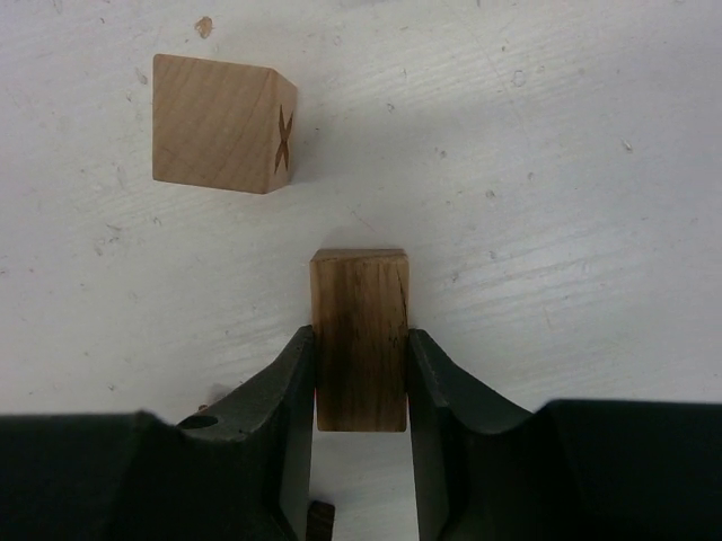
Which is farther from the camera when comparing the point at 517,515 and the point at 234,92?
the point at 234,92

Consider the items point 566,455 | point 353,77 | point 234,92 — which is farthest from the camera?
point 353,77

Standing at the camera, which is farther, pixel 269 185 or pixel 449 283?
pixel 449 283

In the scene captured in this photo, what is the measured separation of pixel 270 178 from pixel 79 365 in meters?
0.104

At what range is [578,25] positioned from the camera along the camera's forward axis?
123 mm

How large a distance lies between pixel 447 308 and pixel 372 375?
0.109 feet

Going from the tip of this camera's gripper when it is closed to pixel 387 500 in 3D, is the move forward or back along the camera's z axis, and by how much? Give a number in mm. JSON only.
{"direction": "forward", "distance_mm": 19}

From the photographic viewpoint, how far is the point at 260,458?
0.221ft

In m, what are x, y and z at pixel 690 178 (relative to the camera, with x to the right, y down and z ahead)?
(0.099, -0.030, 0.135)

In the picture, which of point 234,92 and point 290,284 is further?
point 290,284

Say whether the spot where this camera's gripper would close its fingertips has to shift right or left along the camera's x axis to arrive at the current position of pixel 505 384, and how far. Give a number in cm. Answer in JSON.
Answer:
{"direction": "right", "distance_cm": 4.9}

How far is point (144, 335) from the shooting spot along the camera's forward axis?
150 mm

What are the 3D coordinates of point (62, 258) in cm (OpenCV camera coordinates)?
(-10.1, -0.6, 14.3)

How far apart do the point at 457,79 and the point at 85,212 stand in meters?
0.122

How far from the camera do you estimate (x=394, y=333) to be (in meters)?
0.135

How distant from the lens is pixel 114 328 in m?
0.150

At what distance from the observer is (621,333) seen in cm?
14.9

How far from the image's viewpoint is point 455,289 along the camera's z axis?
0.145m

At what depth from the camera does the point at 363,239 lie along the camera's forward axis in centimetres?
14.1

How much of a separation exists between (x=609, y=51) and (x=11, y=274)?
198 mm

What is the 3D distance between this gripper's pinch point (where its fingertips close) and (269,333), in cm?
3.3

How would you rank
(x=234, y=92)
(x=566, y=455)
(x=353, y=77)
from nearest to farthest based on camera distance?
1. (x=566, y=455)
2. (x=234, y=92)
3. (x=353, y=77)

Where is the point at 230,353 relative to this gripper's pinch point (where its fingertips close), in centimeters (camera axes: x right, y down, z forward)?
(-4.6, 0.8, 0.2)

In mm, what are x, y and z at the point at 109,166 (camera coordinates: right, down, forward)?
(-80, -34, 135)

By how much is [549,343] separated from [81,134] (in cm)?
16.3

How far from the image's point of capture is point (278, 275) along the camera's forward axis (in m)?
0.144
